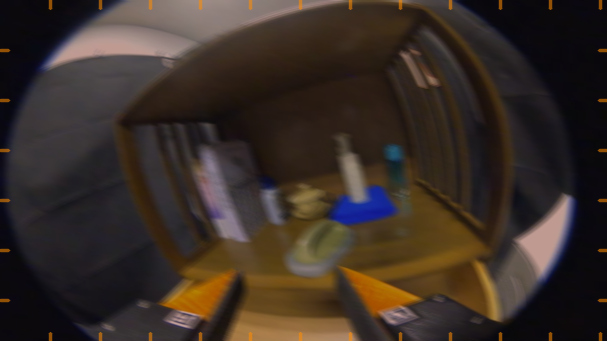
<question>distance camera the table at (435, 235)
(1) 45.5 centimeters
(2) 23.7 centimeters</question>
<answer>(2)</answer>
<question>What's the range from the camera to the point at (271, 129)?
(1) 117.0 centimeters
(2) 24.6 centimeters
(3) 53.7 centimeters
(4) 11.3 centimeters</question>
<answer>(3)</answer>
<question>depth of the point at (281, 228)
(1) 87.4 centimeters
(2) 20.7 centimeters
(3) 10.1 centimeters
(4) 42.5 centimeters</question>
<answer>(4)</answer>
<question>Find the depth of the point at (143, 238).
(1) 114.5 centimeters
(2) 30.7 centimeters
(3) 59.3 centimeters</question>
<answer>(3)</answer>
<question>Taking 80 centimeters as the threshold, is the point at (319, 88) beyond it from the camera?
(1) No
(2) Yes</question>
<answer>(1)</answer>
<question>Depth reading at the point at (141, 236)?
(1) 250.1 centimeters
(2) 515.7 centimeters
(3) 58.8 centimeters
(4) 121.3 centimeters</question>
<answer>(3)</answer>
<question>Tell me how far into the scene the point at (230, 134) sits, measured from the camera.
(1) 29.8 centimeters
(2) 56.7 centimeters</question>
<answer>(2)</answer>
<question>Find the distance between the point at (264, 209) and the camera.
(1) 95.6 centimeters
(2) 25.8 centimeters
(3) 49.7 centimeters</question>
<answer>(3)</answer>
